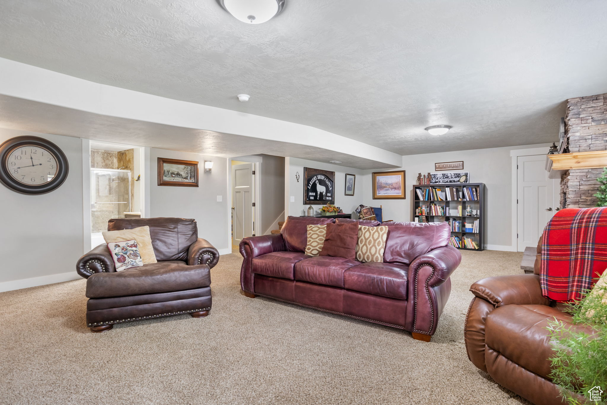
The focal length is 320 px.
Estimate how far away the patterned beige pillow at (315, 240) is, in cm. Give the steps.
Opposite edges: (316, 224), (314, 256)
Actual size ≈ 35.6 cm
Apparent size = √((316 - 314)² + (256 - 224)²) = 32 px
Distance from the camera = focal length · actual size / apparent size = 320 · 35.6 / 32 = 356.0 cm
